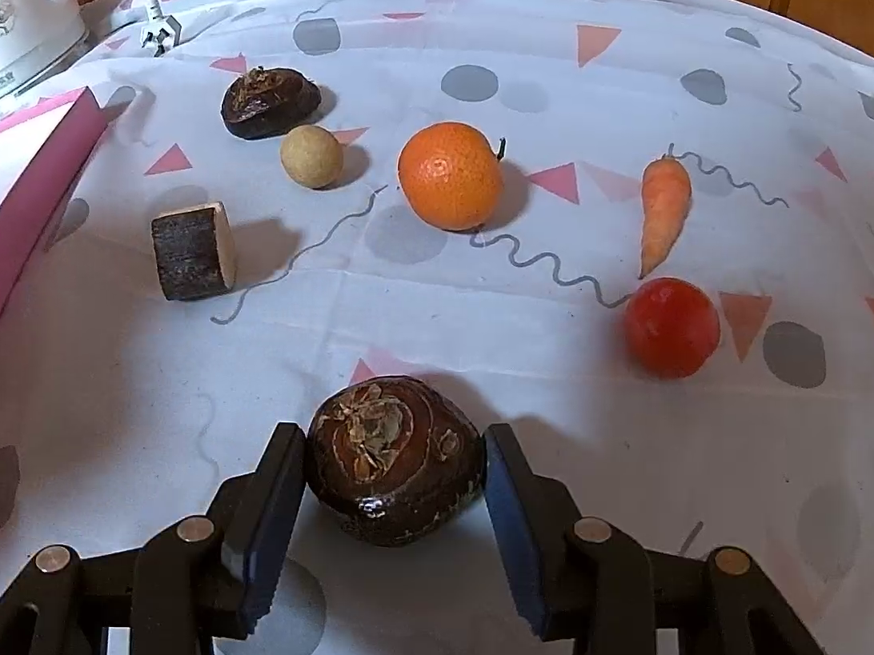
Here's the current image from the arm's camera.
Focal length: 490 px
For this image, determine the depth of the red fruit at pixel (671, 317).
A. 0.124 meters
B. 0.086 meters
A. 0.124 meters
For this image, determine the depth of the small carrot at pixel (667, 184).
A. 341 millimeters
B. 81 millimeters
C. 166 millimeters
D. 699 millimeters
C. 166 millimeters
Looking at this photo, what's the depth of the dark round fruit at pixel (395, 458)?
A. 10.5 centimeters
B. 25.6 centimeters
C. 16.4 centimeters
A. 10.5 centimeters
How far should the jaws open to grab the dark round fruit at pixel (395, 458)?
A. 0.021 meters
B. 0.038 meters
B. 0.038 meters
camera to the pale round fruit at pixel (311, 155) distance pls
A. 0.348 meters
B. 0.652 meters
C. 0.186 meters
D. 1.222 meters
C. 0.186 meters
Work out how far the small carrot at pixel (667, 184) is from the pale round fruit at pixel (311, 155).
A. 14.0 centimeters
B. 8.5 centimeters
A. 14.0 centimeters
